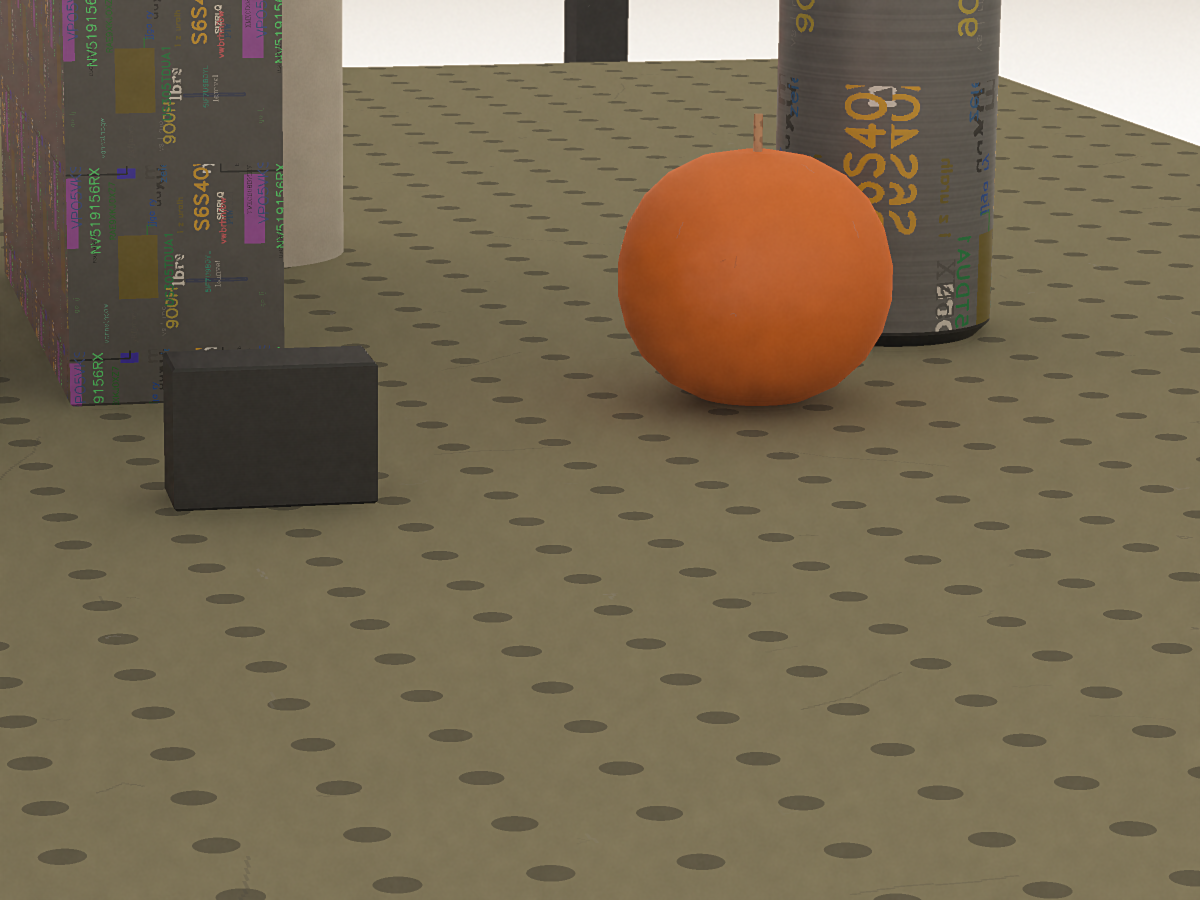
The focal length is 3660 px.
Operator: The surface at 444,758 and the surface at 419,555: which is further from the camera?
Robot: The surface at 419,555
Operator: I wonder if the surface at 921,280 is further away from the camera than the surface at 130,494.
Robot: Yes
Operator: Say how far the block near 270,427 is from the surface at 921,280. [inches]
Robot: Roughly 10.6 inches
